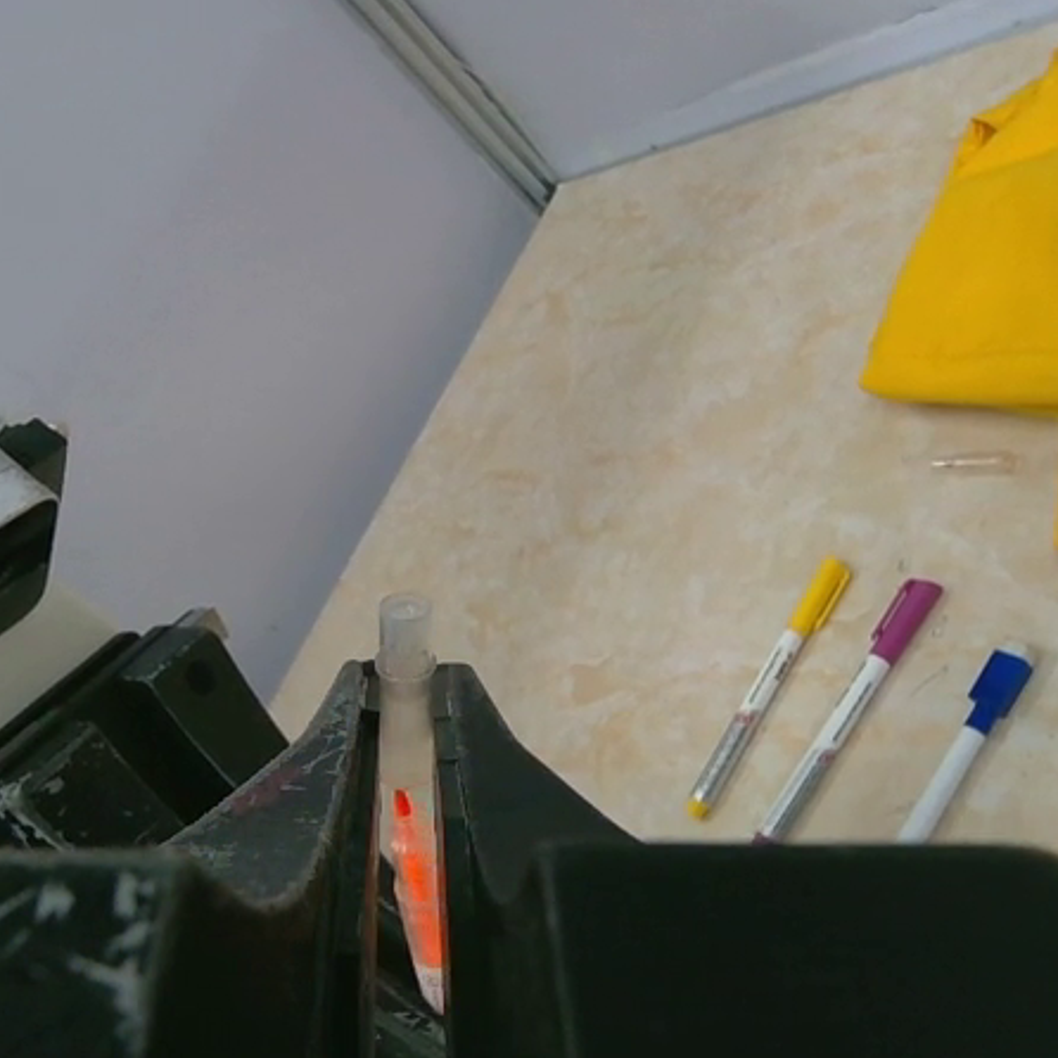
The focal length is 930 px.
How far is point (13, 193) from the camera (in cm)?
68.6
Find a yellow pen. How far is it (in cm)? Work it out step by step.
Location: (829, 584)
Edge pixels: (693, 817), (841, 563)
Size in pixels = √((841 − 693)² + (817 − 563)²) = 294 px
Actual size ≈ 13.9 cm
Distance from the camera = focal length × actual size ÷ size in pixels = 930 × 13.9 ÷ 294 = 44.0 cm
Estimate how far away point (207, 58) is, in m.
0.756
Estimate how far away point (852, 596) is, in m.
0.438
